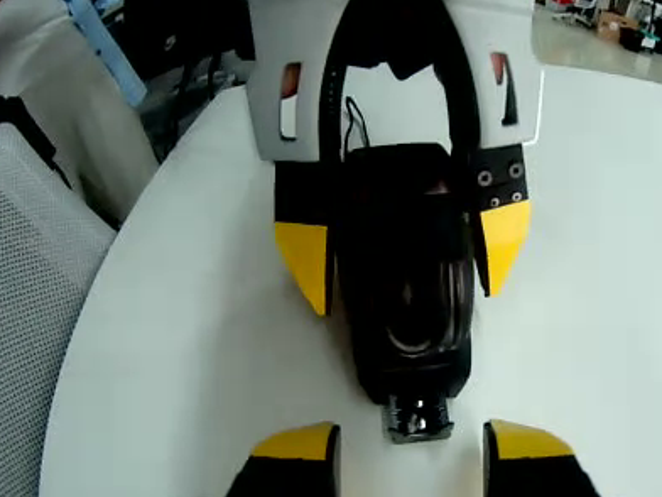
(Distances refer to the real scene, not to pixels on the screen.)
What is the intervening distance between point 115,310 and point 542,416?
0.856 ft

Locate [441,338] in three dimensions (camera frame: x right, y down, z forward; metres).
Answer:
(0.036, 0.030, 0.111)

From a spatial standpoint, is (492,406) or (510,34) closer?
(510,34)

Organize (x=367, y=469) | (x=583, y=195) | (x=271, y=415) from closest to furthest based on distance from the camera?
(x=367, y=469), (x=271, y=415), (x=583, y=195)

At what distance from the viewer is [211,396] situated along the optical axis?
16.2cm

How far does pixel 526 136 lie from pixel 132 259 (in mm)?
266

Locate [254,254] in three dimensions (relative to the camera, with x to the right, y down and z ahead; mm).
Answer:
(-49, 4, 221)

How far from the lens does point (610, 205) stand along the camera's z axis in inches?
7.53

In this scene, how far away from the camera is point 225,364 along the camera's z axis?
0.173 m

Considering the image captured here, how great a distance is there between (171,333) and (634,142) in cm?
40.9

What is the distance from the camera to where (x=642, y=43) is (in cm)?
227.1

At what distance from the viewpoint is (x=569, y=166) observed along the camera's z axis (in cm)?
22.6

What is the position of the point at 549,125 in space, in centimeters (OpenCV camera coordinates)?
(19.4, -11.6, 26.8)

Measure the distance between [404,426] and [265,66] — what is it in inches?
5.50

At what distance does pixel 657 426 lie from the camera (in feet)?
0.313

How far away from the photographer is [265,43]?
0.340ft

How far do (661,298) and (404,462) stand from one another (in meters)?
0.170

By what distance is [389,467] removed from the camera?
4.90 inches

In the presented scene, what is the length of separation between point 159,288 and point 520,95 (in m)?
0.228

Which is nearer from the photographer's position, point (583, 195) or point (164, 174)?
point (583, 195)

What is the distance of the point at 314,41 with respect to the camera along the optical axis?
0.101 meters

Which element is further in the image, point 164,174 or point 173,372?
point 164,174

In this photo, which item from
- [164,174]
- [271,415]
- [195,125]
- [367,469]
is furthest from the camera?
[195,125]
